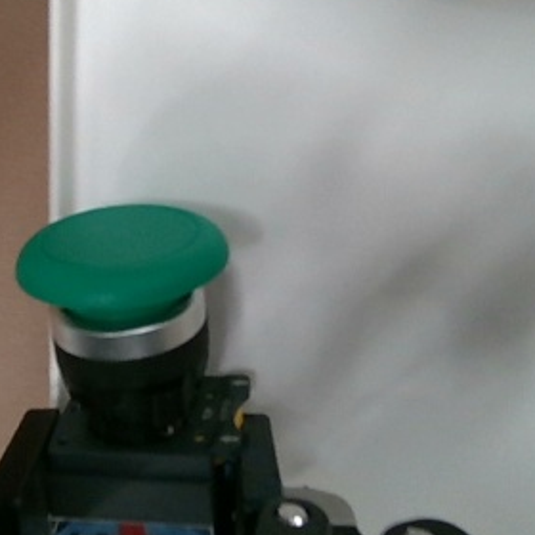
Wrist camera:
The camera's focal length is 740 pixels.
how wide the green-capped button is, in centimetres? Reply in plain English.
From the image, the width of the green-capped button is estimated at 4 centimeters.
